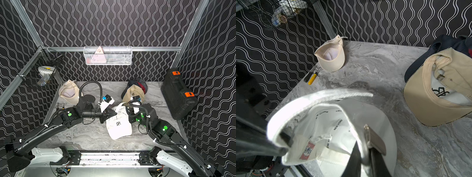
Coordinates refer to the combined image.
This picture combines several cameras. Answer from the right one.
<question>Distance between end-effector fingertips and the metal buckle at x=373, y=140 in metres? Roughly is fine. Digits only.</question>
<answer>0.02</answer>
